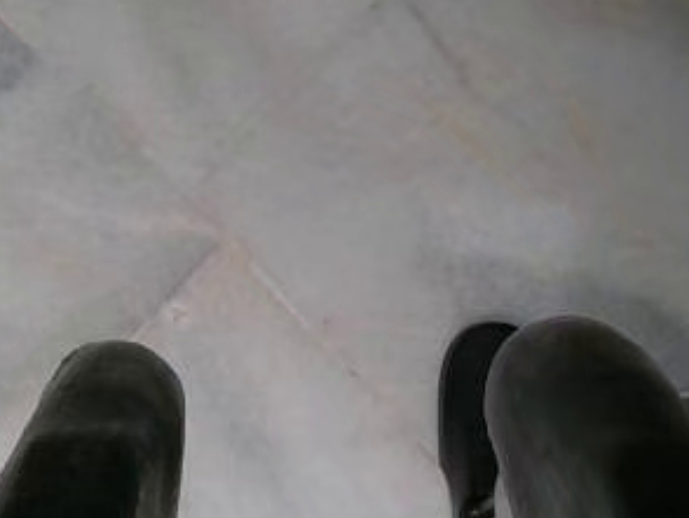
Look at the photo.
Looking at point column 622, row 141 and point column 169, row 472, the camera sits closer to point column 169, row 472.
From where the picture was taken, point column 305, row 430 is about 630 millimetres away.
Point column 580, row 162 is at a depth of 630 millimetres.
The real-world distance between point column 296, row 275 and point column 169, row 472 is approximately 553 millimetres.
